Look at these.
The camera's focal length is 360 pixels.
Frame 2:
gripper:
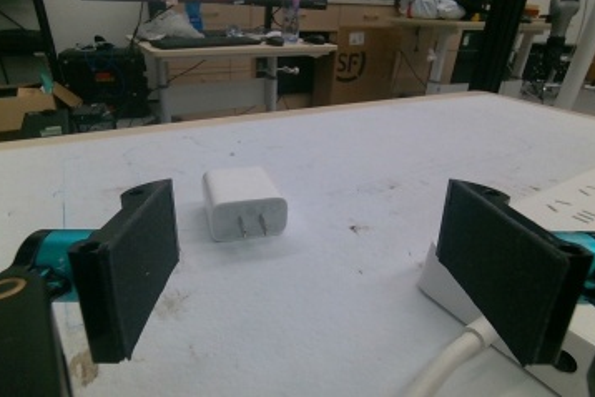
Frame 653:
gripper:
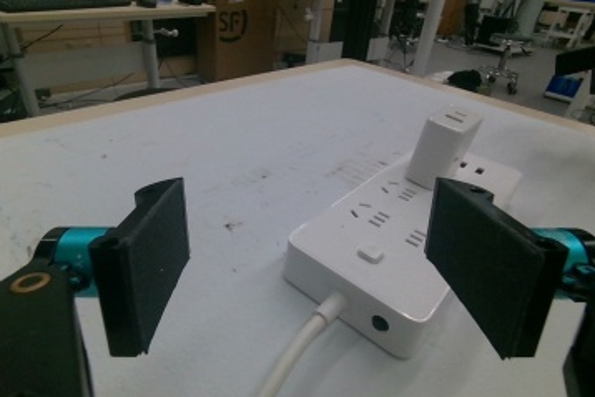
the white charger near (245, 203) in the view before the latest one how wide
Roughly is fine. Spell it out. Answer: two inches
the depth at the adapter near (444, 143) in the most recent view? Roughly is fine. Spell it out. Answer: ten inches
